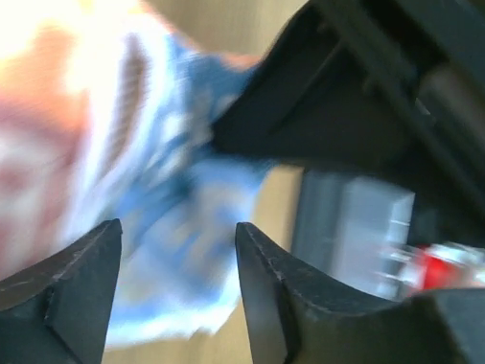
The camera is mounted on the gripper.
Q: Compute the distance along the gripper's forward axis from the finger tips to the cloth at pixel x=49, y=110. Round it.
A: 2 centimetres
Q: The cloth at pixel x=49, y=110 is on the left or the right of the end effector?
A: left
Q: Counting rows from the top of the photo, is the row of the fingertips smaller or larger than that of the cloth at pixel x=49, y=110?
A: larger
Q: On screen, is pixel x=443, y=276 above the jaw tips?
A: no
